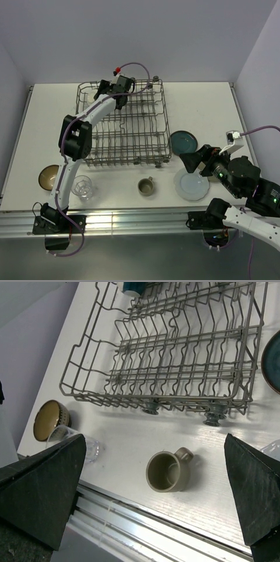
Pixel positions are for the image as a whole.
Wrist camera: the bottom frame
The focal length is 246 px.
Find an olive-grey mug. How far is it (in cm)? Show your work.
Position in the image: (168, 471)
Edges: (145, 470), (189, 470)
Span in the image = 189 - 145 = 44 px
True span ≈ 7.4 cm
Distance = focal length × true span / span in the image = 246 × 7.4 / 44 = 41.4 cm
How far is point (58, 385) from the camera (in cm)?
76.3
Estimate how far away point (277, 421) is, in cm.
37.5
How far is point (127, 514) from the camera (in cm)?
47.4
